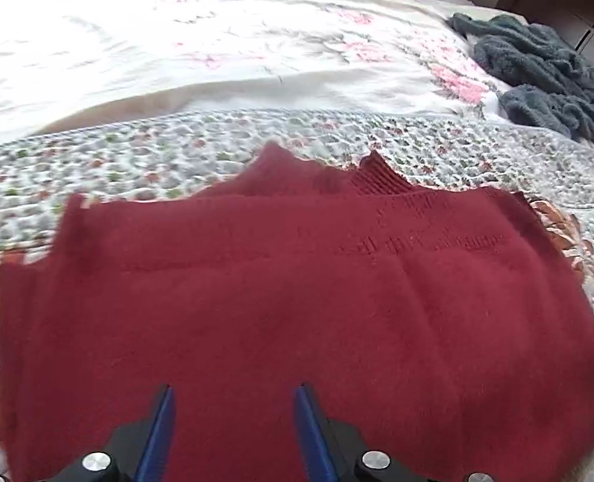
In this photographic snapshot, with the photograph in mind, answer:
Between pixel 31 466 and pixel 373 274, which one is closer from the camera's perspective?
pixel 31 466

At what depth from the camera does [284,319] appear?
21.0 centimetres

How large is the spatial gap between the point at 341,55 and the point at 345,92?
0.143 meters

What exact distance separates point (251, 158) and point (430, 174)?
208mm

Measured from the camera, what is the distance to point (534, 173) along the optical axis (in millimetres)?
445

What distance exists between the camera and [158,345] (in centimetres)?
18.4

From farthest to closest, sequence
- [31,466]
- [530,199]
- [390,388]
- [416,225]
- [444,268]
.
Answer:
[530,199] > [416,225] > [444,268] > [390,388] > [31,466]

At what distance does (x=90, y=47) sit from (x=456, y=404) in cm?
64.6

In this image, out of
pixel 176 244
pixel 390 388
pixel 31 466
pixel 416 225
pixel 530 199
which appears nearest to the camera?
pixel 31 466

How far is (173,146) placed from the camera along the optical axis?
32.5cm

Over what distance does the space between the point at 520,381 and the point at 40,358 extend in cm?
33.4

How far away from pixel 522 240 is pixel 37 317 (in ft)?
1.408

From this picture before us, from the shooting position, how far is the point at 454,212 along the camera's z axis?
0.339m

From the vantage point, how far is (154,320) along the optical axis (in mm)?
193

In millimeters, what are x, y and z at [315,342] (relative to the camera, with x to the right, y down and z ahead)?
(12, 58, 204)

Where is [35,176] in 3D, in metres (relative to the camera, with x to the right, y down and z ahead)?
(-0.237, -0.070, 0.270)

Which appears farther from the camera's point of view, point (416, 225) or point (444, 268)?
point (416, 225)

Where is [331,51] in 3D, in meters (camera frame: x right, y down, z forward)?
(0.070, -0.325, 0.562)

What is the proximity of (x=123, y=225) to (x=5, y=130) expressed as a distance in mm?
250

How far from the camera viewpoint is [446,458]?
183mm

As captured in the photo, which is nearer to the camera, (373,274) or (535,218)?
(373,274)

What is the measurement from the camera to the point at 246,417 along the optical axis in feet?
0.553

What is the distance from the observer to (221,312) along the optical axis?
205 millimetres
